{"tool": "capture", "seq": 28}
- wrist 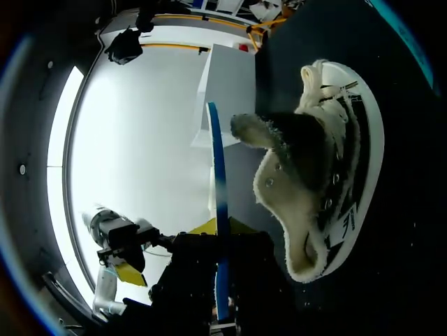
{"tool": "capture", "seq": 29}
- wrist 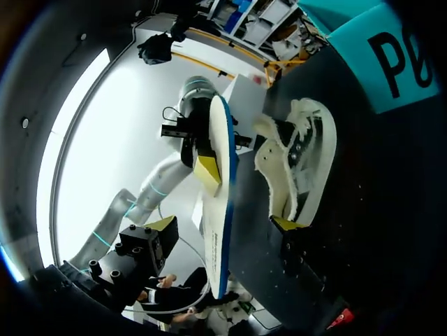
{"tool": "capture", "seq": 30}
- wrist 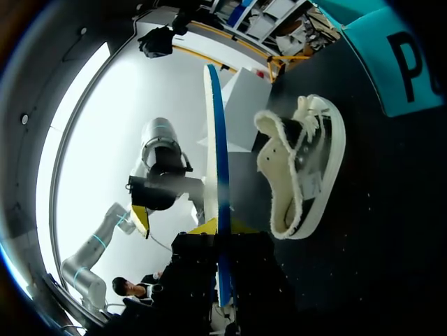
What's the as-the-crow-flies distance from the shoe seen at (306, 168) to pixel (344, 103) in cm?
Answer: 17.5
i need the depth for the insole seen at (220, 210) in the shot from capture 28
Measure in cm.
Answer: 9.0
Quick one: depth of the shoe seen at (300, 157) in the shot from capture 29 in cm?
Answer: 19.2
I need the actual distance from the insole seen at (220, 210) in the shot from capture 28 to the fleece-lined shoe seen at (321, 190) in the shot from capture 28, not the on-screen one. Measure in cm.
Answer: 6.4
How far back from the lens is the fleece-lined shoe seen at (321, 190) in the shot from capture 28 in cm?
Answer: 7.3
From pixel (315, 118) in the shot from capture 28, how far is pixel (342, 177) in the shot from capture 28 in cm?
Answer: 4.7
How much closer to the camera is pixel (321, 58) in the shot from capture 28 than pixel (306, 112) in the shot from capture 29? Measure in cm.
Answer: 7.1
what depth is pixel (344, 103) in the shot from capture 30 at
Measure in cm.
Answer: 19.3
